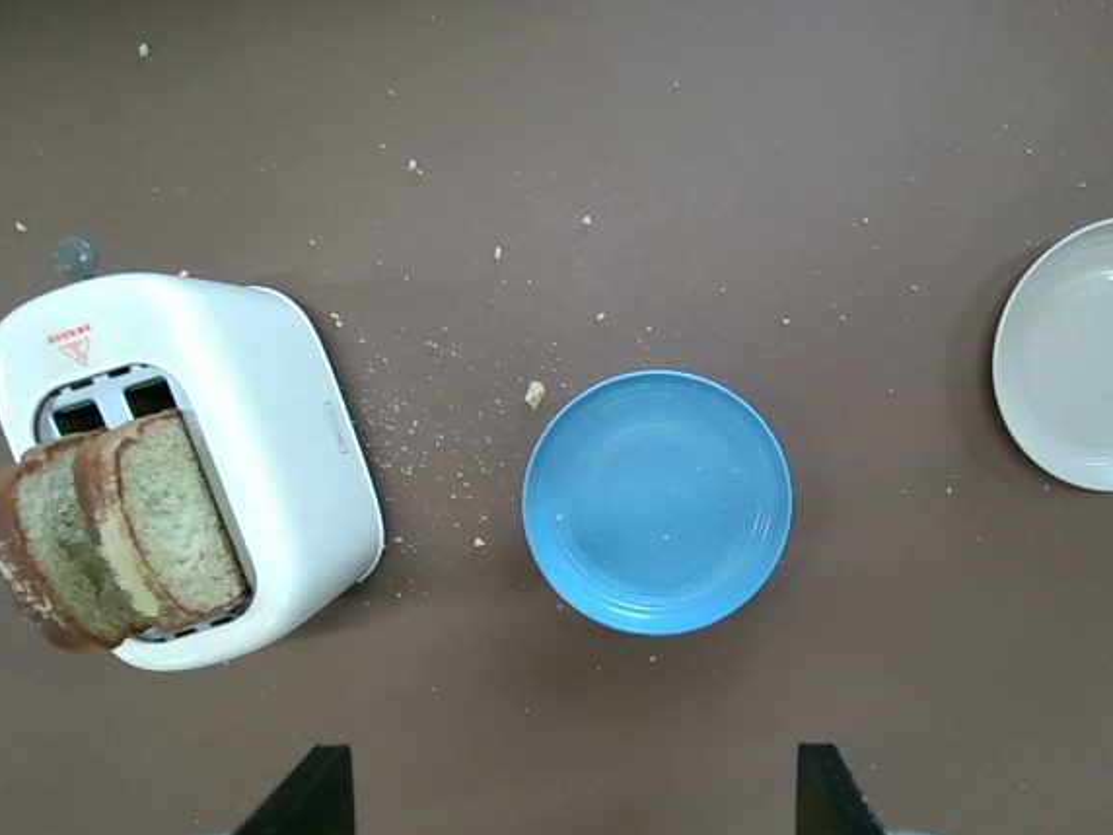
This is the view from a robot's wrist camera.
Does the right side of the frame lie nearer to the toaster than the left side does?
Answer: no
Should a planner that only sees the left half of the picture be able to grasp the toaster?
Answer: yes
